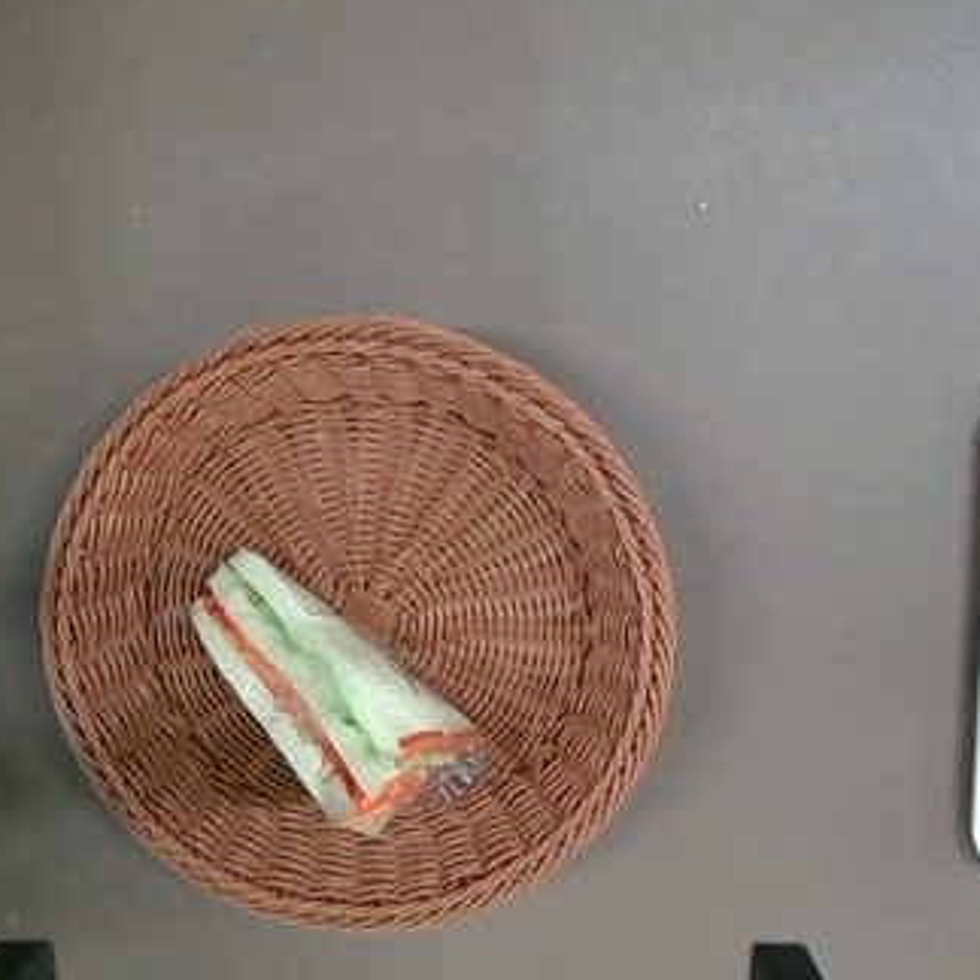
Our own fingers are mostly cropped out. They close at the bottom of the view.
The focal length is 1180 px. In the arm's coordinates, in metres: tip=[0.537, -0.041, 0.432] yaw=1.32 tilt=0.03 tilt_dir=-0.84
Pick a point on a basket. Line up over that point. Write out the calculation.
Basket: at (386, 459)
Going straight down, the gripper lands at: (482, 531)
Gap right in the picture ≈ -0.045 m
Gap up in the picture ≈ 0.035 m
Picture right, in the arm's axes = (cos(yaw), sin(yaw)) = (cos(1.32), sin(1.32)) = (0.248, 0.969)
Picture up, in the arm's axes = (-sin(yaw), cos(yaw)) = (-0.969, 0.248)
Move = gap right × picture right + gap up × picture up = -0.045 × (0.248, 0.969) + 0.035 × (-0.969, 0.248) = (-0.045, -0.035) m
Target = tip + move = (0.537, -0.041) + (-0.045, -0.035) = (0.492, -0.076) m
Distance to move = √((-0.045)² + (-0.035)²) = 0.057 m
Already lined up (within 0.02 m)? 0.057 ≥ 0.02, so no
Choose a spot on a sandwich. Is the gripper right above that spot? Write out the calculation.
Sandwich: at (365, 735)
Going straight down, the gripper lands at: (482, 531)
Gap right in the picture ≈ -0.048 m
Gap up in the picture ≈ -0.071 m
Picture right, in the arm's axes = (cos(yaw), sin(yaw)) = (cos(1.32), sin(1.32)) = (0.248, 0.969)
Picture up, in the arm's axes = (-sin(yaw), cos(yaw)) = (-0.969, 0.248)
Move = gap right × picture right + gap up × picture up = -0.048 × (0.248, 0.969) + (-0.071) × (-0.969, 0.248) = (0.057, -0.064) m
Target = tip + move = (0.537, -0.041) + (0.057, -0.064) = (0.594, -0.105) m
Distance to move = √(0.057² + (-0.064)²) = 0.086 m
Lined up (within 0.02 m)? 0.086 ≥ 0.02, so no
